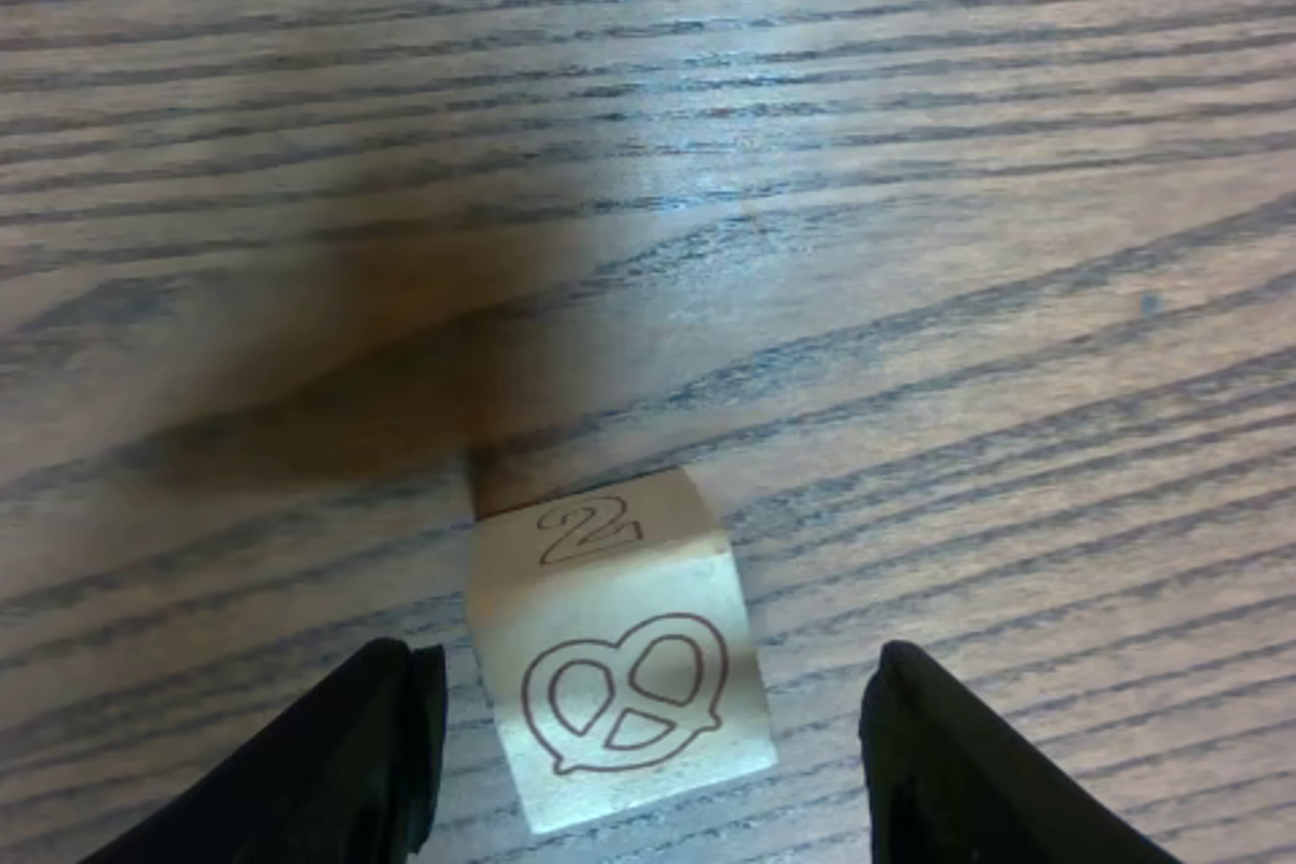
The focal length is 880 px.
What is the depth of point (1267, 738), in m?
0.144
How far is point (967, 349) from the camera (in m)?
0.128
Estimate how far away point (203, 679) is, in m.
0.123
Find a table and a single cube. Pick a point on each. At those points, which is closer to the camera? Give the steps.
Table: at (976, 244), depth: about 12.5 cm
Single cube: at (619, 662), depth: about 9.8 cm
Compare the depths: 9.8 < 12.5
Closer: single cube
